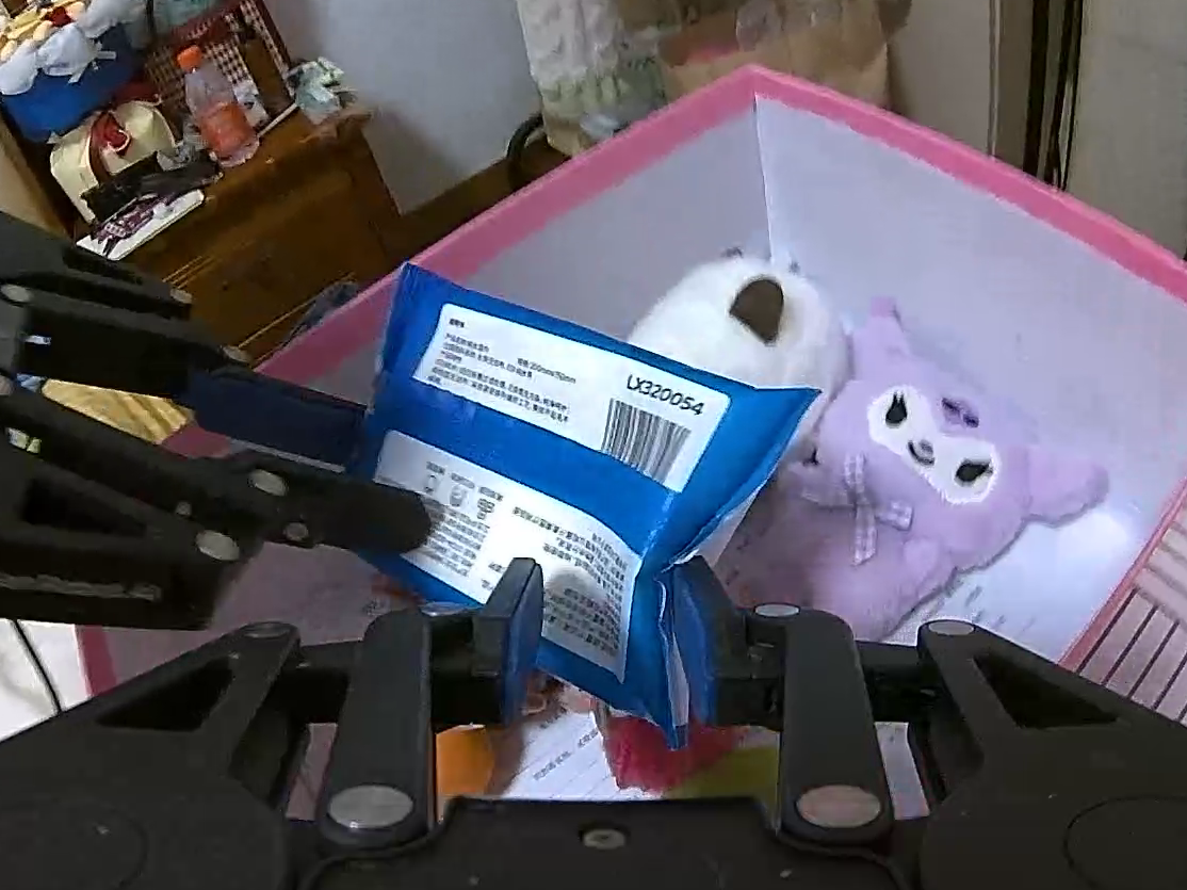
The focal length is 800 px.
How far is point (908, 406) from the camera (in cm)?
25.0
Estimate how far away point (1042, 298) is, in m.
0.22
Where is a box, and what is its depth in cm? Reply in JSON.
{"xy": [1125, 355], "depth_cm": 20.1}
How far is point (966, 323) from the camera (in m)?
0.26
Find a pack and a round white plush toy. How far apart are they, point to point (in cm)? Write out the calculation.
Pack: at (581, 451), depth ≈ 16.9 cm
Round white plush toy: at (741, 317), depth ≈ 24.8 cm
Difference in the image plane ≈ 6.1 cm
Depth difference = 24.8 − 16.9 = 7.9 cm
Straight-line distance = √(difference in the image plane² + depth difference²) = √(6.1² + 7.9²) = 10.0 cm
